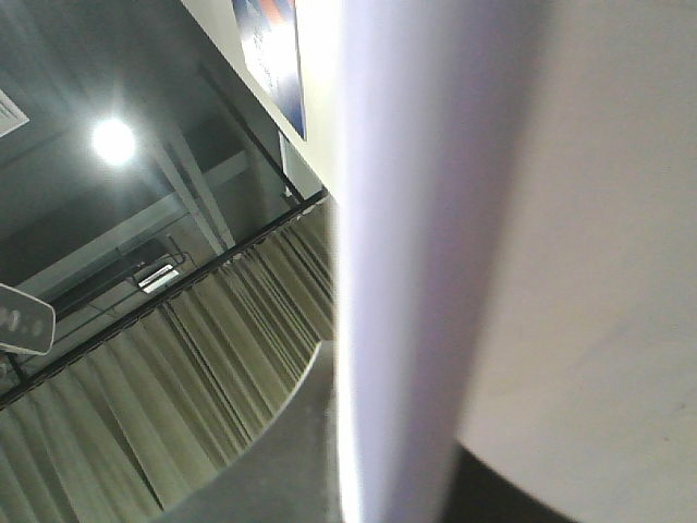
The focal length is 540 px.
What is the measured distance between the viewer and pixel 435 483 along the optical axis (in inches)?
2.63

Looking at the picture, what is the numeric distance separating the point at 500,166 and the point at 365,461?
60 mm

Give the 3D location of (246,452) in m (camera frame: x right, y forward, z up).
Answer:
(-0.014, 0.075, -0.029)

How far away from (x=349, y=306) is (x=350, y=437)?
0.055 m

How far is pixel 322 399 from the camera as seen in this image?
0.294 ft

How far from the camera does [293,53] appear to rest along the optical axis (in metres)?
1.216

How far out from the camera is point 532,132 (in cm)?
27.0

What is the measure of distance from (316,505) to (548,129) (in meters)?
0.245

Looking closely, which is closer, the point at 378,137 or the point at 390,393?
the point at 378,137

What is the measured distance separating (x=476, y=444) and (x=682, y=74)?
305 mm

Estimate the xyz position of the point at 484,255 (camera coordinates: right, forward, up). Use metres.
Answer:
(0.016, 0.063, -0.002)

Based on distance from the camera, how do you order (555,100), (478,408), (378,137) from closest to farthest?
(378,137), (555,100), (478,408)

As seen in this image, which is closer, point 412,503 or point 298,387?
point 412,503

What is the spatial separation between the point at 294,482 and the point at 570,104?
9.34 inches

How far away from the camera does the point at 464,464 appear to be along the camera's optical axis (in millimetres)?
72

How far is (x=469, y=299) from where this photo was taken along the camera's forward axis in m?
0.061

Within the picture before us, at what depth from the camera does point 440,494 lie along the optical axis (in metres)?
0.065

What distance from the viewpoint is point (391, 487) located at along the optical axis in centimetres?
6.6

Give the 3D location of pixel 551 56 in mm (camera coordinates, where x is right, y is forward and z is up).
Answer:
(90, 240, 82)

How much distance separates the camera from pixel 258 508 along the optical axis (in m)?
0.060

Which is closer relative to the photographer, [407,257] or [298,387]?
[407,257]

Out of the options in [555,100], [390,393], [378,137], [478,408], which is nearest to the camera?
[378,137]
